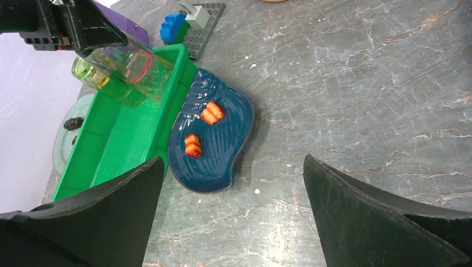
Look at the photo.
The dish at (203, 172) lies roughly 8.6 inches from the fingertips.
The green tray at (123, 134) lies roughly 17.7 inches from the fingertips.
